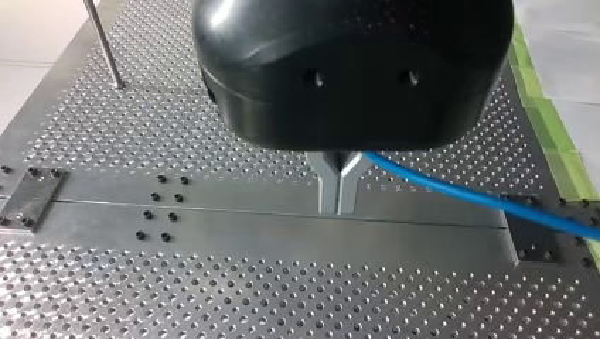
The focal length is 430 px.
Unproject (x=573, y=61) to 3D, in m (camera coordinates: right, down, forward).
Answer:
(0.493, -0.223, 0.790)

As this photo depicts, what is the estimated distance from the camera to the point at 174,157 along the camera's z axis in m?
0.605

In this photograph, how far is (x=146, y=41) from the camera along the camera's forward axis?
0.789 metres

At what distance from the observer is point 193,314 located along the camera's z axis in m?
0.457

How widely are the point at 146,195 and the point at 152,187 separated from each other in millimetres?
15

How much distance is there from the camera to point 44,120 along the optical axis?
64.8cm

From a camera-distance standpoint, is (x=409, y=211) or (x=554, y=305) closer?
(x=554, y=305)

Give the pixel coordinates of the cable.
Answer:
(480, 199)

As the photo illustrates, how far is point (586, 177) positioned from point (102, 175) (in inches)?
26.00

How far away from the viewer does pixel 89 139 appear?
24.58 inches

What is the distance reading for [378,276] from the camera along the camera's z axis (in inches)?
19.32

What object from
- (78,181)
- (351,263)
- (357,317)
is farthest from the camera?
(78,181)

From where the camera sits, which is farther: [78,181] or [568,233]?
[78,181]

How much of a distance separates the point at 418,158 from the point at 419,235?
0.431 feet

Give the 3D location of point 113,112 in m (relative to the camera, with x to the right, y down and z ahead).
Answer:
(-0.293, -0.108, 0.662)

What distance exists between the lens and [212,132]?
25.14 inches

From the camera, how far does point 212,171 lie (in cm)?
58.9

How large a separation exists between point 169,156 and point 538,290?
49.5 cm
